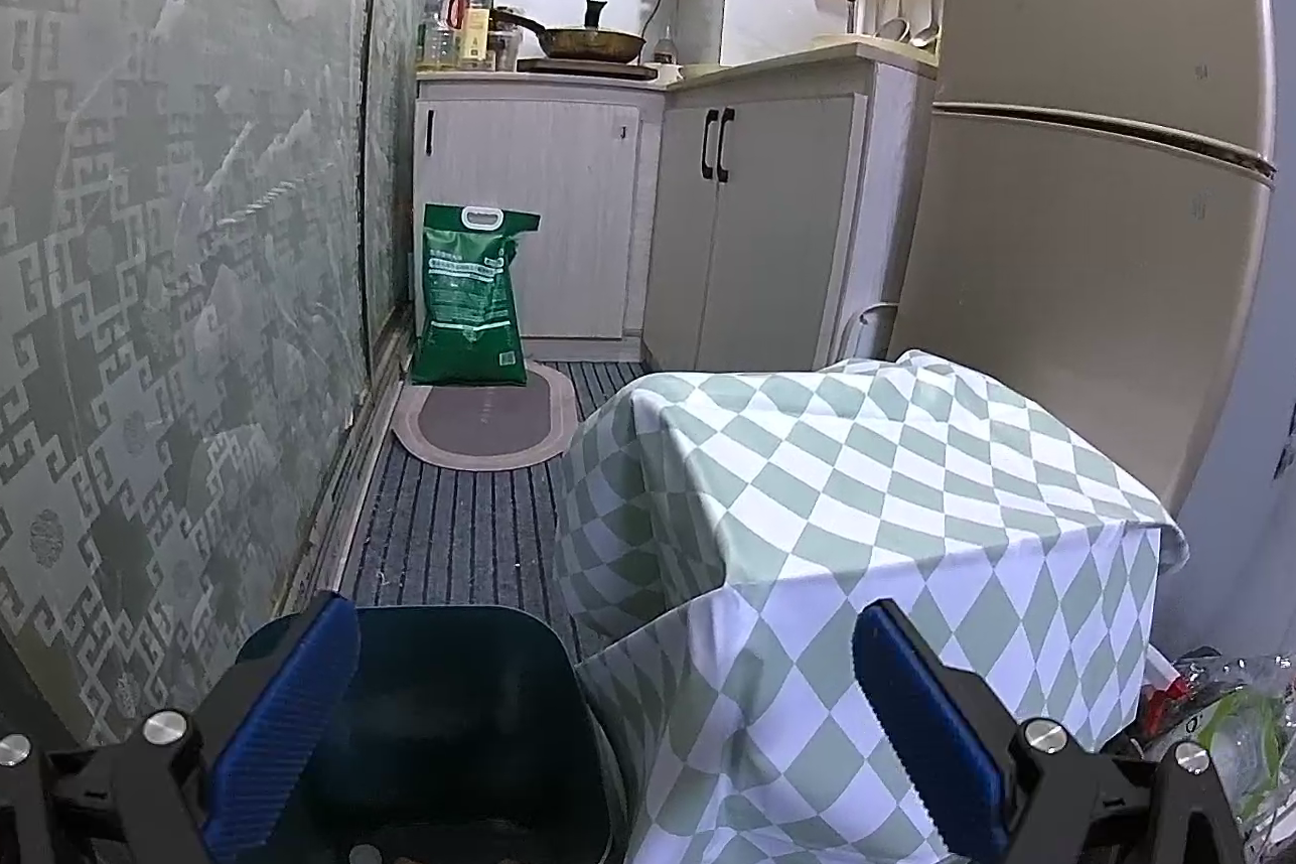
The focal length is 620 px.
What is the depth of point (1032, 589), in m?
0.212
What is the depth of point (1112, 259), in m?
0.338
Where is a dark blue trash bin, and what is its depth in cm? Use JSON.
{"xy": [446, 666], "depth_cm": 40.8}
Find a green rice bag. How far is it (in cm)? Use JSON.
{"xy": [471, 298], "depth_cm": 136.8}
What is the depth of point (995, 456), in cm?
31.0
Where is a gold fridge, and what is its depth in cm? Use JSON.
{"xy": [1101, 162], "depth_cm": 33.0}
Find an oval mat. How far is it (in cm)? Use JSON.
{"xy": [486, 419], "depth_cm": 127.2}
